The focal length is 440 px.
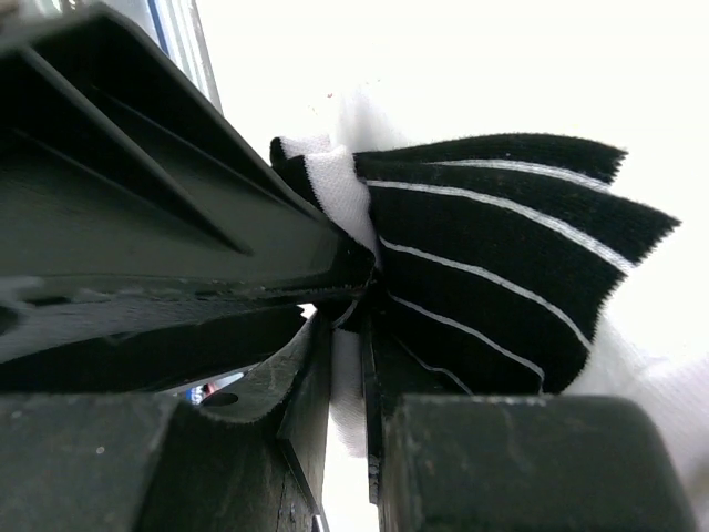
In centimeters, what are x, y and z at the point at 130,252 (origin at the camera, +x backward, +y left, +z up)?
(-7.5, 4.0, 0.2)

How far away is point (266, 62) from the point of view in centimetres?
17.3

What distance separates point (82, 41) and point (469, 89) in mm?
77

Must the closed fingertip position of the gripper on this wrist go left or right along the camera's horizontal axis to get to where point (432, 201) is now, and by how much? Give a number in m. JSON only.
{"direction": "right", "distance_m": 0.021}

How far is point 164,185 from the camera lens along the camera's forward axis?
81 mm

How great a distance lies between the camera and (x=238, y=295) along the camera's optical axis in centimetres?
8.4

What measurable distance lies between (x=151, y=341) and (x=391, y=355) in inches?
2.42

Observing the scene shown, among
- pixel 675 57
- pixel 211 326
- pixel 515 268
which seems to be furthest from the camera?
pixel 211 326

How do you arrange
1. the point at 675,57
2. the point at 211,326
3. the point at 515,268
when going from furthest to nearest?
the point at 211,326, the point at 515,268, the point at 675,57

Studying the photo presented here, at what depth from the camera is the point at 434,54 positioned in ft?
0.320

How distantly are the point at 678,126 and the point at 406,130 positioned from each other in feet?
0.206

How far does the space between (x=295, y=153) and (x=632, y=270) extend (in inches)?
3.45

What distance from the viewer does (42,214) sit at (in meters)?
0.070

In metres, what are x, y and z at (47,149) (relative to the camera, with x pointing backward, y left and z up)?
(-0.078, 0.057, 0.021)

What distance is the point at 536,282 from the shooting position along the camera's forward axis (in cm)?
8.0

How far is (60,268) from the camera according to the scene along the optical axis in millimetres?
67

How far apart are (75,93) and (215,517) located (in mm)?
71

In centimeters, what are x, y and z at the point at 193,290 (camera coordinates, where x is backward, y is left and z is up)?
(-7.6, 3.0, -0.5)

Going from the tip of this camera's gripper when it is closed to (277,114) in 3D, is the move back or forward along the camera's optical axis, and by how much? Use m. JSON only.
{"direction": "forward", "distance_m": 0.031}

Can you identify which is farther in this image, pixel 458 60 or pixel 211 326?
pixel 211 326

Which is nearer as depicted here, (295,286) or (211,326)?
(295,286)

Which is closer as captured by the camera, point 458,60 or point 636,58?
point 636,58

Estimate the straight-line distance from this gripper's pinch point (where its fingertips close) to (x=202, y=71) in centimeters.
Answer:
17.8

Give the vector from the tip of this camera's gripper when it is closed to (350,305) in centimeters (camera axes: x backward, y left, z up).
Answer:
(1.9, -0.1, 0.6)

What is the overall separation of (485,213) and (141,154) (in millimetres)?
67

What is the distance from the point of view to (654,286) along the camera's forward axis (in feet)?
0.201

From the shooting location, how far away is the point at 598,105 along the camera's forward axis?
71mm
